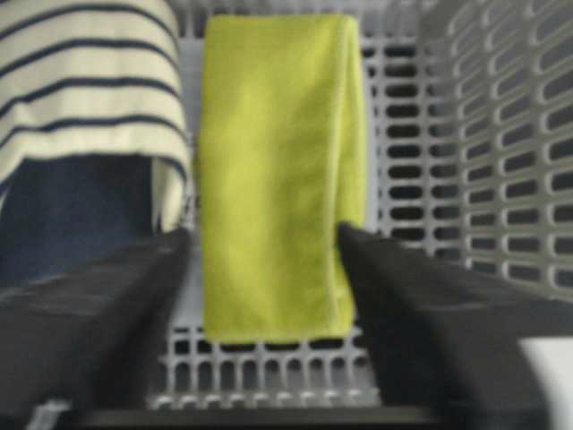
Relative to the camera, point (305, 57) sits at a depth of 27.4 centimeters.
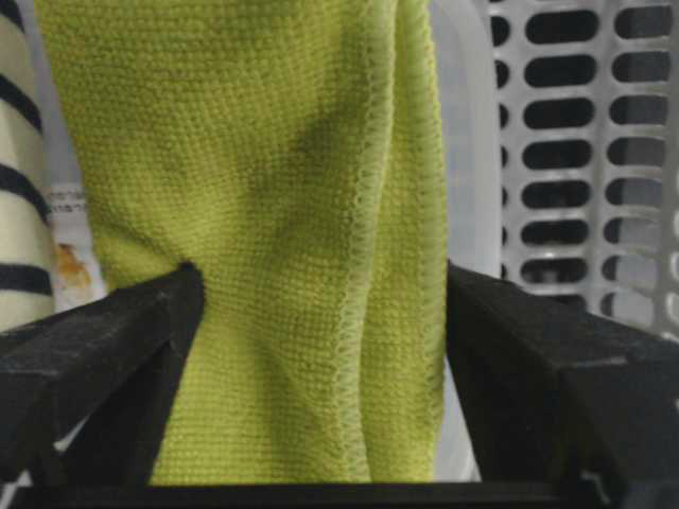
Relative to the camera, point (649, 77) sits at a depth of 19.9 centimeters.
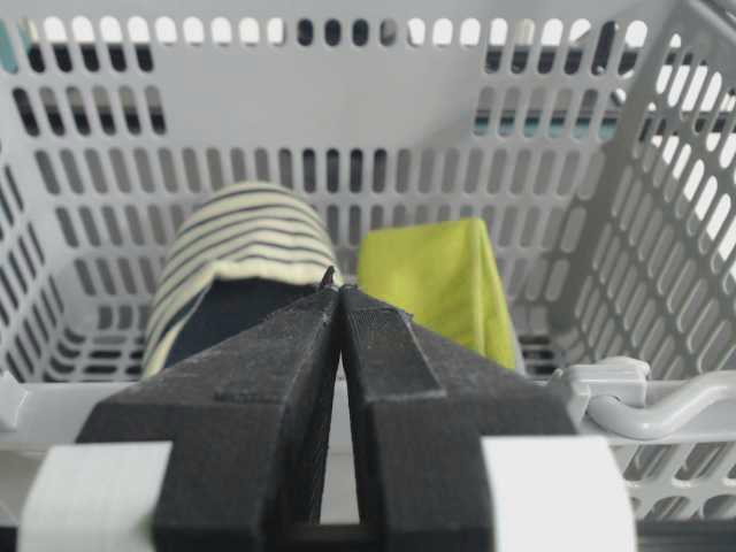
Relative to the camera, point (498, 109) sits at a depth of 45.8 centimeters.
